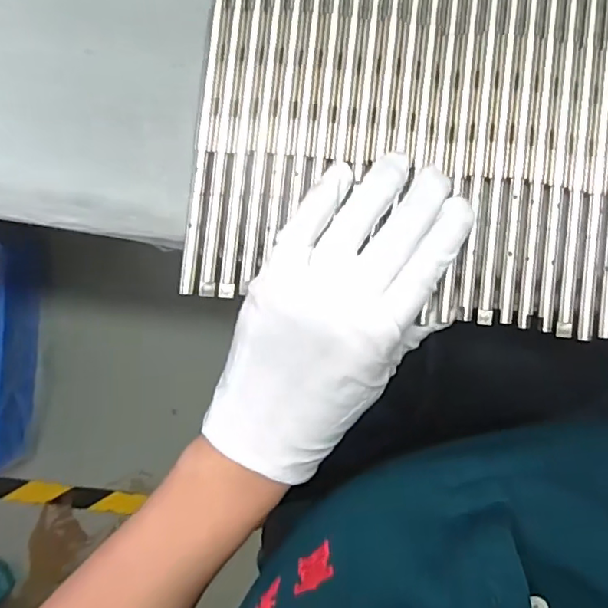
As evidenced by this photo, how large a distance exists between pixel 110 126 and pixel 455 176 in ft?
0.587

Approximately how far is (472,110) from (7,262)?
935 millimetres

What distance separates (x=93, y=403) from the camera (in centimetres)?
117.6

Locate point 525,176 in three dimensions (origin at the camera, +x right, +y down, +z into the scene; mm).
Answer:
(112, -64, 252)

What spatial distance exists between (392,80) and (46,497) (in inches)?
44.96

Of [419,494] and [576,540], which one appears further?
[419,494]

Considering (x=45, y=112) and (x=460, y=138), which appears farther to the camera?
(x=45, y=112)

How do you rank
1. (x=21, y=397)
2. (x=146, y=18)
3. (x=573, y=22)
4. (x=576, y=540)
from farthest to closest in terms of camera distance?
(x=21, y=397) > (x=146, y=18) > (x=573, y=22) > (x=576, y=540)

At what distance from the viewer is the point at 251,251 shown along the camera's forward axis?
281mm

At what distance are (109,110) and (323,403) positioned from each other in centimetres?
18.4

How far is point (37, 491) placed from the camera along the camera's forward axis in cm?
116.8

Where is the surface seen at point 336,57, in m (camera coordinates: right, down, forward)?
(0.018, -0.126, 0.264)

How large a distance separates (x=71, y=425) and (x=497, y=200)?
109.1 centimetres

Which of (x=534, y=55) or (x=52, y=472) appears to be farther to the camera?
(x=52, y=472)

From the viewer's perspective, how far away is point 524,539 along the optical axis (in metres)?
0.211

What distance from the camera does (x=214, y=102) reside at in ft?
0.905

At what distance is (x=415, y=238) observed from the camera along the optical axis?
25.2cm

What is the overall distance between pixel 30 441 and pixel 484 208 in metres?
1.104

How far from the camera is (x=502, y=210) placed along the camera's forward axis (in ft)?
0.841

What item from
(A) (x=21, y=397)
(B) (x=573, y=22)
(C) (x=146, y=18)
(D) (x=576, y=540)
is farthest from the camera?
(A) (x=21, y=397)

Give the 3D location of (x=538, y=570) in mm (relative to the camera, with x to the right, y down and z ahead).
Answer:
(88, 97, 202)

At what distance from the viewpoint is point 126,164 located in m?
0.291

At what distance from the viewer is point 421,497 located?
0.240 meters
